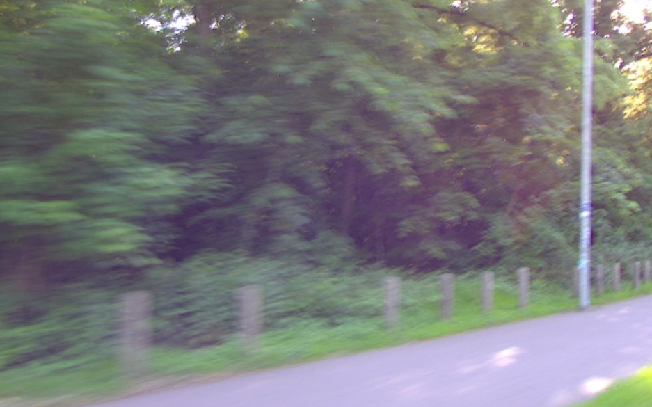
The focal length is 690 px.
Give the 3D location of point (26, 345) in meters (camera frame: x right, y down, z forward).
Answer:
(-3.21, 1.46, 7.02)

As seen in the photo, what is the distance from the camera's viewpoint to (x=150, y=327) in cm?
821

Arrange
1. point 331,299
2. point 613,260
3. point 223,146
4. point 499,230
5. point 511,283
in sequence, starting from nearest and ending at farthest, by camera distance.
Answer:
point 331,299, point 223,146, point 511,283, point 499,230, point 613,260

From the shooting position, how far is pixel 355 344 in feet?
30.7

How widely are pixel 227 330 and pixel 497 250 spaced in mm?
13142

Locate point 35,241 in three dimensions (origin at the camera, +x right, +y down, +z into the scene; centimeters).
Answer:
(-354, 44, 805)

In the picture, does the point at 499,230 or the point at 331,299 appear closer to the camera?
the point at 331,299

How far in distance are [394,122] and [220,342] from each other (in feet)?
15.7

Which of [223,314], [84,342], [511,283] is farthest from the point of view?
[511,283]

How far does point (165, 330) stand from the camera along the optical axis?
8028 mm

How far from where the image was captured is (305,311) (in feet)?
34.6

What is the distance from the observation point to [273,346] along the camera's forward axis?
833cm

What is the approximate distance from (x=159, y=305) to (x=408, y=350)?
3.33m

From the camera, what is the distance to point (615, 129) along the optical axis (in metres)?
27.1

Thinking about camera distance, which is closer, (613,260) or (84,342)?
(84,342)

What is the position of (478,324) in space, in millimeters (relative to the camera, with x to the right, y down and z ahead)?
(2545, 1989, 12031)

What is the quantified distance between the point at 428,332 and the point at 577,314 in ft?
16.6

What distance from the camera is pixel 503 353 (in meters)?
9.32

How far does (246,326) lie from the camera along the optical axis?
9.21 metres

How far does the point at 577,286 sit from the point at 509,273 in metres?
1.65

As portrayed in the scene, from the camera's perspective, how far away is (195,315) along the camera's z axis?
8.62m

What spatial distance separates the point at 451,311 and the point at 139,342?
6.32 metres

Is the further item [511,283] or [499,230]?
[499,230]
